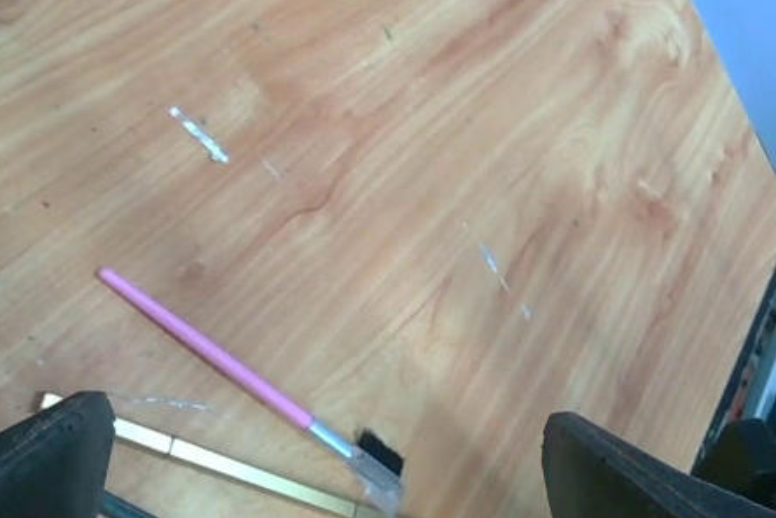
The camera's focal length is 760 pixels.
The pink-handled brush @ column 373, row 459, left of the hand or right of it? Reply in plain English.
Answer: Right, as far as I can tell.
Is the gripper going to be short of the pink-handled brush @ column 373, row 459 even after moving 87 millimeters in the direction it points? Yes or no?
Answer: No.
